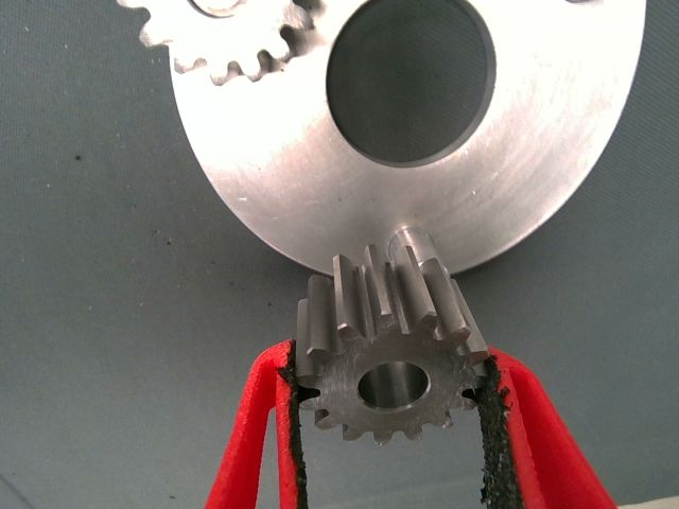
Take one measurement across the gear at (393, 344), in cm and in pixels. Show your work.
Physical span ≈ 3.9 cm
Edge pixels: (297, 344), (484, 344)
Span in the image = 484 − 297 = 187 px
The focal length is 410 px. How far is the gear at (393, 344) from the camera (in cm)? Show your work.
Distance from the camera = focal length × physical span ÷ span in the image = 410 × 3.9 ÷ 187 = 8.6 cm
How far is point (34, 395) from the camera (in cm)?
17.1
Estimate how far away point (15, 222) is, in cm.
13.6
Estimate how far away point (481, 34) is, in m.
0.12
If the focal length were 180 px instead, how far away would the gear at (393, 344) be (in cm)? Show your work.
Distance from the camera = focal length × physical span ÷ span in the image = 180 × 3.9 ÷ 187 = 3.8 cm
